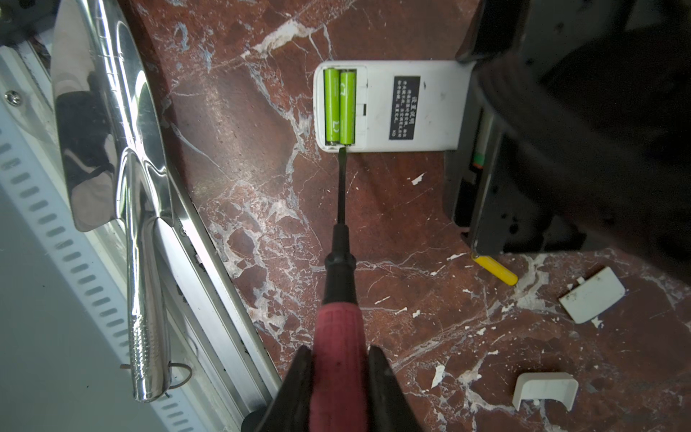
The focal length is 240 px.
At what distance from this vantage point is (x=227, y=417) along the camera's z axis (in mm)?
255

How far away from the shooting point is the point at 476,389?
0.831 feet

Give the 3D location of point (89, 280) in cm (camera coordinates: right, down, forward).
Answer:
(-21.8, 5.2, 21.4)

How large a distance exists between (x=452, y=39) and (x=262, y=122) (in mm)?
150

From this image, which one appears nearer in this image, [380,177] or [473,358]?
[380,177]

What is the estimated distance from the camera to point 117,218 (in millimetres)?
192

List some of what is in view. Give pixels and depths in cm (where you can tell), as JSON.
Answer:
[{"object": "red-handled screwdriver", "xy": [338, 299]}, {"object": "white remote control", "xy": [389, 107], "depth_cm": 16.1}]

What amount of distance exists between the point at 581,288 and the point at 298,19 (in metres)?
0.317

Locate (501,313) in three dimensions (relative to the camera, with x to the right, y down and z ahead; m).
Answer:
(0.157, 0.085, 0.231)

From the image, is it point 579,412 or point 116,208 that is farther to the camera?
point 579,412

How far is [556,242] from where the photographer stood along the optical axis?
111 millimetres

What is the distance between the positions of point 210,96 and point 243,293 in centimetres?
15.5

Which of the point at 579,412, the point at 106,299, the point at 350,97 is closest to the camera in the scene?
the point at 350,97

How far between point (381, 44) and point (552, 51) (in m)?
0.122

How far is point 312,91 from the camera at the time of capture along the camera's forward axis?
18.1 cm

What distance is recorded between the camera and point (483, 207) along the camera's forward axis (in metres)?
0.102

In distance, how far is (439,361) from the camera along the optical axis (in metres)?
0.244

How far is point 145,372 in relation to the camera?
0.196 m
